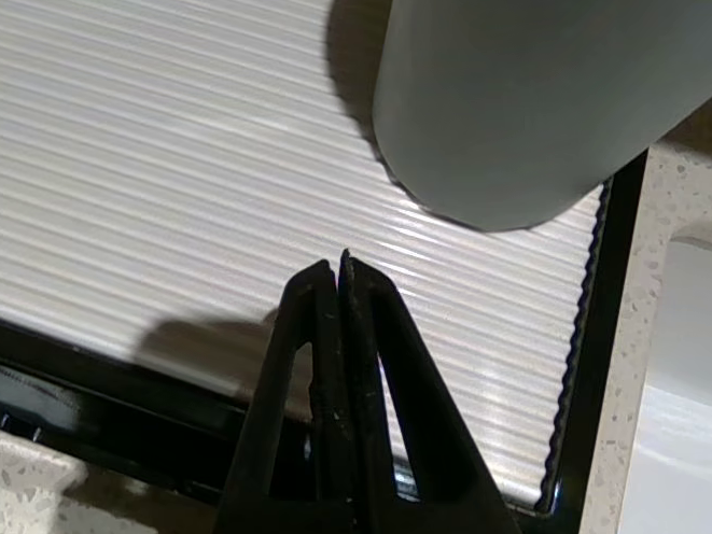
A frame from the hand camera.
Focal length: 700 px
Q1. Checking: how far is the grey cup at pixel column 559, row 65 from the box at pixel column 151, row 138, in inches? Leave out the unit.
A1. 3.9

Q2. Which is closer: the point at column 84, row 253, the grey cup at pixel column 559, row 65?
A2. grey cup at pixel column 559, row 65

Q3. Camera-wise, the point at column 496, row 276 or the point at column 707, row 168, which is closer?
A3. point at column 496, row 276

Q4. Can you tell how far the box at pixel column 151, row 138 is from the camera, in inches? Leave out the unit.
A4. 6.8

